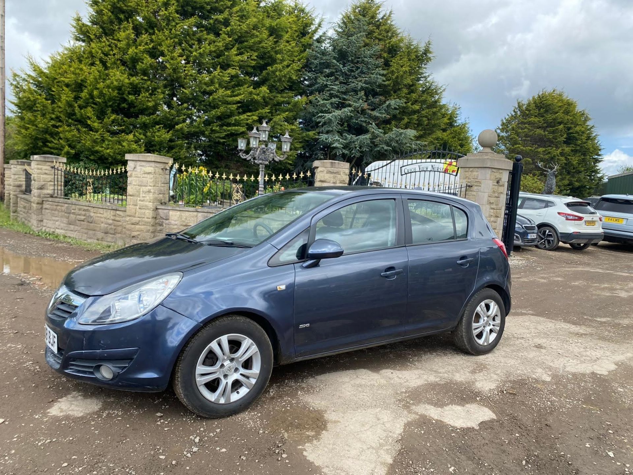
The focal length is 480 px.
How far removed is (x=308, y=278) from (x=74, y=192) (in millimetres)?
10787

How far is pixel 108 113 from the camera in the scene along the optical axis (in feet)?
61.4

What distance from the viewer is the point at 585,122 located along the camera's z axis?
142ft

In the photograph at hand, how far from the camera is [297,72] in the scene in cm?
2392

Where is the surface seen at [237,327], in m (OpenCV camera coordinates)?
(-0.53, 0.60, 3.18)

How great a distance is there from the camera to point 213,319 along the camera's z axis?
10.3ft

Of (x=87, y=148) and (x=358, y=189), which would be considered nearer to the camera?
(x=358, y=189)

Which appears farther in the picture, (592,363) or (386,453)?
(592,363)

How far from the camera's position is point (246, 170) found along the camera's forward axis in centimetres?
2319

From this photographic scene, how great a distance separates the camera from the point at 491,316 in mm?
4730

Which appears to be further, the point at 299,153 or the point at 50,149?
the point at 299,153

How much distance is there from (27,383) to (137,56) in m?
18.1

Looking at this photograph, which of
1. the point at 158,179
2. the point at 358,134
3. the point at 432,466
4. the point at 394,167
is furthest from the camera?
the point at 358,134

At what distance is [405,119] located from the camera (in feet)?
83.1

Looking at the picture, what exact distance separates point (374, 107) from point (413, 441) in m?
23.2

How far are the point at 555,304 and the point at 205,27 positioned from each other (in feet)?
63.7

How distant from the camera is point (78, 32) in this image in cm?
2033

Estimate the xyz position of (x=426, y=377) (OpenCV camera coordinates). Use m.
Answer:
(0.94, 1.20, 4.10)

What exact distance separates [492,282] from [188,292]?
2976 millimetres

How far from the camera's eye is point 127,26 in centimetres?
1930

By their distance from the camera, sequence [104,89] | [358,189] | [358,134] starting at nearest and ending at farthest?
[358,189] → [104,89] → [358,134]

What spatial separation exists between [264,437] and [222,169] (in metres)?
20.4

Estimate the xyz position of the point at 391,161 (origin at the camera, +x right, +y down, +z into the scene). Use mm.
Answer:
(1609, -1631, 10273)
